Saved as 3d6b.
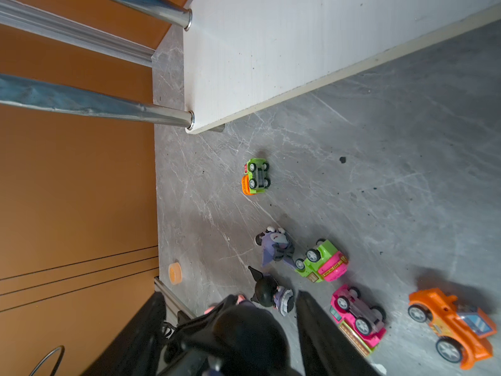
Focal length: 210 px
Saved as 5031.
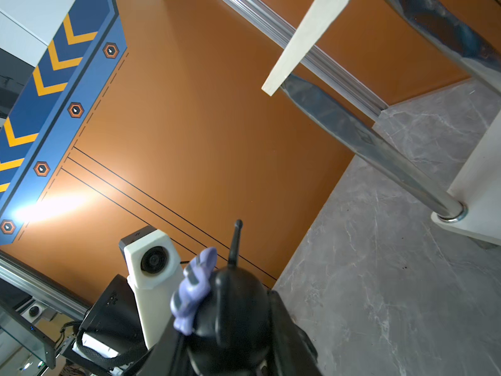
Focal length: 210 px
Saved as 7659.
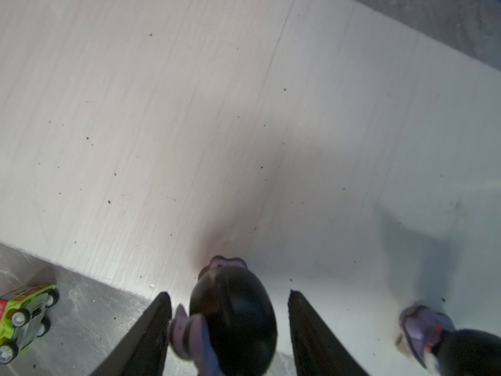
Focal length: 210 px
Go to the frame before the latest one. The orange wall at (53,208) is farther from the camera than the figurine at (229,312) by 52.1cm.
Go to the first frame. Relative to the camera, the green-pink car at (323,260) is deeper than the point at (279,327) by 12.6cm.
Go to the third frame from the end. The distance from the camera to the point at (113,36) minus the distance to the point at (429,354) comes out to 41.0cm.
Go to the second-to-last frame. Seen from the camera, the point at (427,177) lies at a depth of 27.6cm.
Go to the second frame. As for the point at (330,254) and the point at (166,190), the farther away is the point at (166,190).
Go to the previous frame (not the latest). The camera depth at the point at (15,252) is 58.1cm.
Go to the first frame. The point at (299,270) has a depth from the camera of 25.0cm.
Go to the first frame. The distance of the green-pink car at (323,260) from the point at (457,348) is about 10.0cm.
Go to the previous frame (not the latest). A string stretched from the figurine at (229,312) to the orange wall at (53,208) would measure 79.6cm.
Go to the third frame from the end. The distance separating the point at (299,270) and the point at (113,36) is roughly 80.0cm.
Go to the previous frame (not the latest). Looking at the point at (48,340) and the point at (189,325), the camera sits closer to the point at (189,325).
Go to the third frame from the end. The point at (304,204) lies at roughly 27.4cm from the camera.
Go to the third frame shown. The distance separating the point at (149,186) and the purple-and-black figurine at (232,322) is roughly 7.7cm.
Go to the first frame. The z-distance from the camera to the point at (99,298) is 60.0cm.
